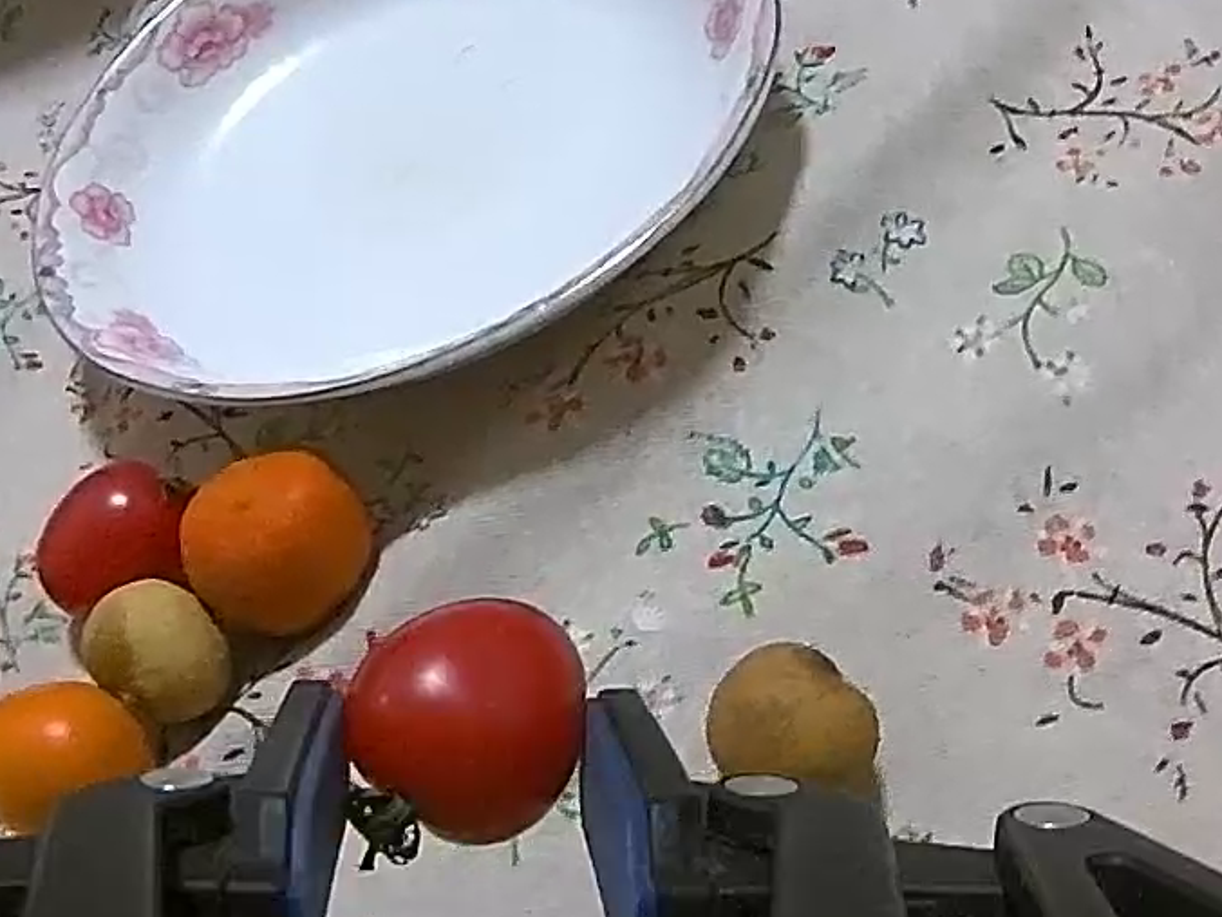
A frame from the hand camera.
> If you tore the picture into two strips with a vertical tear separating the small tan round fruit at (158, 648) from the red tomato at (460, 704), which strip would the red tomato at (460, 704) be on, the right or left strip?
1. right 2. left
1. right
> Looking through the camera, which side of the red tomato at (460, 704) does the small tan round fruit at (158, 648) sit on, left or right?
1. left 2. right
1. left
